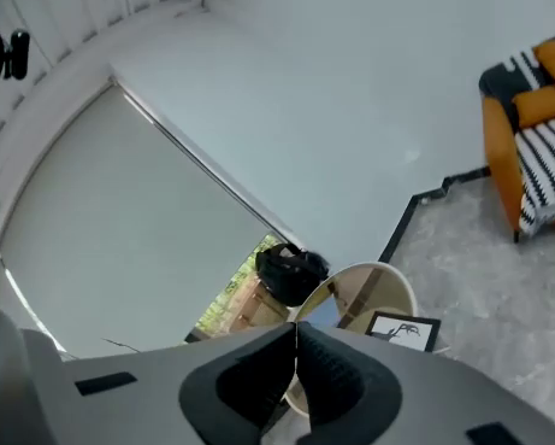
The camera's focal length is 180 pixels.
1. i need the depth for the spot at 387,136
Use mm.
1290
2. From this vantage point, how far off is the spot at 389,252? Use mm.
1261
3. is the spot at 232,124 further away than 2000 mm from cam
No
